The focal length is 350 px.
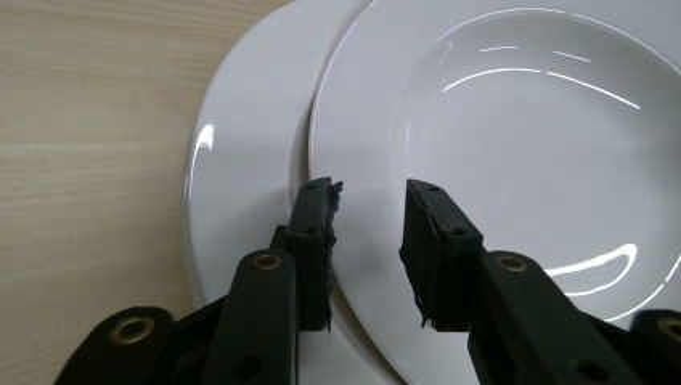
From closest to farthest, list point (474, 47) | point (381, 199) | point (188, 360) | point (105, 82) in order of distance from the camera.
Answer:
point (188, 360)
point (381, 199)
point (105, 82)
point (474, 47)

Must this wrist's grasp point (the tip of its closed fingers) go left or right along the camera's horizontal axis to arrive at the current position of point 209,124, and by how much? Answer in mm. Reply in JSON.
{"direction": "left", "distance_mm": 44}

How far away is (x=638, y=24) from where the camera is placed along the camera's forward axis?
17.2 centimetres

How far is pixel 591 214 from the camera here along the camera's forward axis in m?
0.168

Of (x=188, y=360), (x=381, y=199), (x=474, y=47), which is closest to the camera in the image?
(x=188, y=360)

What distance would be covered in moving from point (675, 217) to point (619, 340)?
0.160 m

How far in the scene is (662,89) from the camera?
6.74 inches

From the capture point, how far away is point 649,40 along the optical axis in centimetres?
16.9

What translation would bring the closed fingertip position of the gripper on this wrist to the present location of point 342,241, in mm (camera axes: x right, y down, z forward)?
(-9, 6, -14)

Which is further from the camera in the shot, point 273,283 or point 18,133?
point 18,133

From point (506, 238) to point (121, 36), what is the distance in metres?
0.188

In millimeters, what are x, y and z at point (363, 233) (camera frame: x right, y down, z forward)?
(7, 12, 102)

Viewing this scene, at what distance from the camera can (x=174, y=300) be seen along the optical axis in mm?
118

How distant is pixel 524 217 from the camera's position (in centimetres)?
16.0

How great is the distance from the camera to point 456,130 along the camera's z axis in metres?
0.159

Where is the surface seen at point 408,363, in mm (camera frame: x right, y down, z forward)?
(18, 44, 90)

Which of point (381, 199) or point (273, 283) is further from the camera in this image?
point (381, 199)

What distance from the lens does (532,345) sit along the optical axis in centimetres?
4.9

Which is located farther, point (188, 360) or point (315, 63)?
point (315, 63)

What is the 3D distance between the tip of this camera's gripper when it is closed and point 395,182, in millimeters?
16

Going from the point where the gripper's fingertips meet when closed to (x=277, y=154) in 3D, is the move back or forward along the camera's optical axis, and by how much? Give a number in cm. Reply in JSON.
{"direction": "back", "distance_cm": 1.8}

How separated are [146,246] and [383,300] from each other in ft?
0.274

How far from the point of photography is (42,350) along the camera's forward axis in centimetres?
9.9

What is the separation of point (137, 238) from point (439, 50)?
0.141 metres

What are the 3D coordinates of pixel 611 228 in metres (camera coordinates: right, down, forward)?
(0.131, 0.017, 0.167)

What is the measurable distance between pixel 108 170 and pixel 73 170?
10 millimetres

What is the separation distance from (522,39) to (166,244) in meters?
0.184
